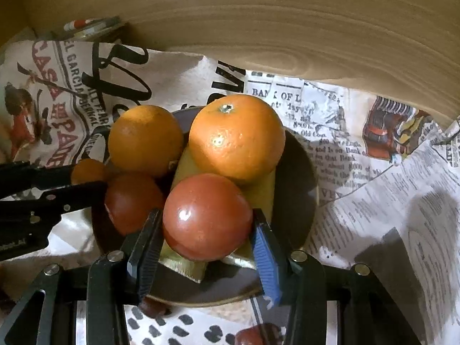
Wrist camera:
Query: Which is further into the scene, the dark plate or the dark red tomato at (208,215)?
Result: The dark plate is deeper.
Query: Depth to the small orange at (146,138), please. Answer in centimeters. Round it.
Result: About 16 centimeters.
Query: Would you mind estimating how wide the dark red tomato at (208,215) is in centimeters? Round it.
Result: I'd put it at 4 centimeters.
